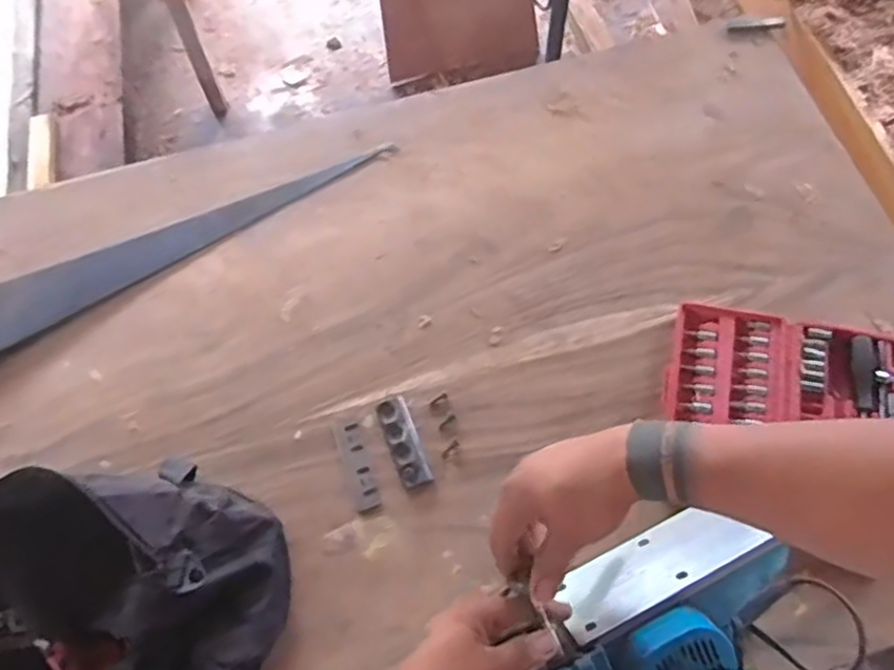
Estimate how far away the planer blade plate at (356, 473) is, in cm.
77.2
